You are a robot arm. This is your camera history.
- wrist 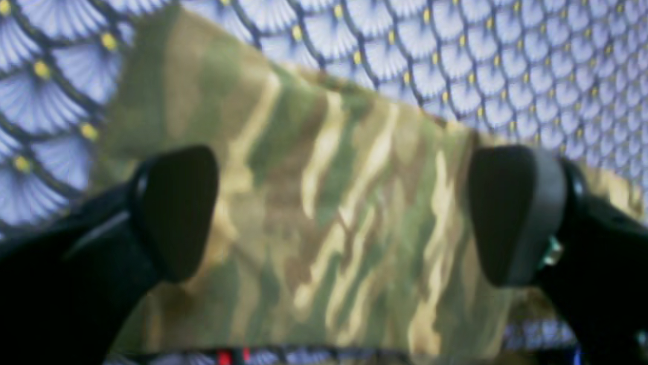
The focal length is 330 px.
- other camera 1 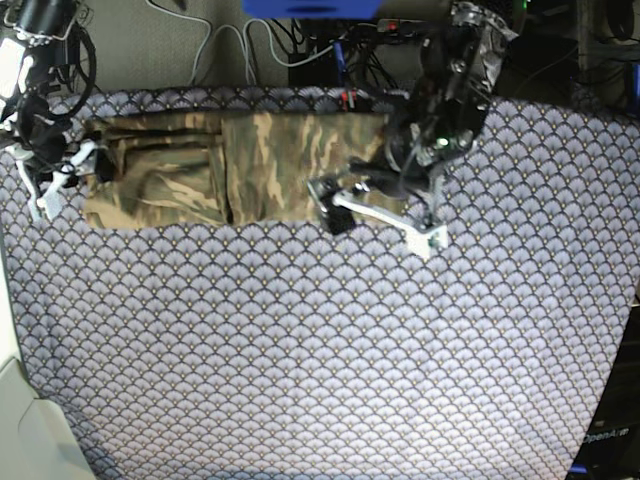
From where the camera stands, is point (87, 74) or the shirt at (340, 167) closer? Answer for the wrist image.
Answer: Of point (87, 74) and the shirt at (340, 167), the shallower in depth is point (87, 74).
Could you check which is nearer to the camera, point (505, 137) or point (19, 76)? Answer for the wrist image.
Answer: Of point (505, 137) and point (19, 76), the shallower in depth is point (19, 76).
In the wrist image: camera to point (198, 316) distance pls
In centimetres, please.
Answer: Point (198, 316) appears at a camera distance of 16.1 centimetres.
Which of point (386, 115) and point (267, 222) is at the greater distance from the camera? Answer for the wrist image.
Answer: Ranking point (386, 115) and point (267, 222) by depth, the farther comes out as point (386, 115).
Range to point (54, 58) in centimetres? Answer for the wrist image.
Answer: The depth of point (54, 58) is 14.2 centimetres.
